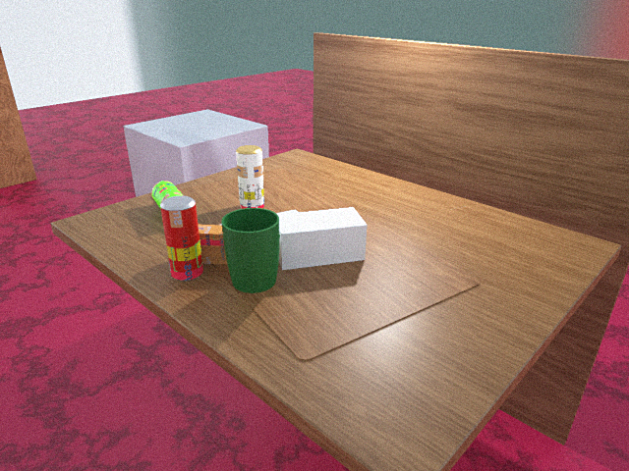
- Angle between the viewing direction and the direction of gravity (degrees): 63°
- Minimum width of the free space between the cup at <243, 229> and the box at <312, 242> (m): 0.01 meters
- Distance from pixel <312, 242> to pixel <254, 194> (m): 0.25 meters
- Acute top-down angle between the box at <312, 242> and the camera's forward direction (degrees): 76°
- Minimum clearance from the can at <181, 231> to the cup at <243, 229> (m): 0.05 meters
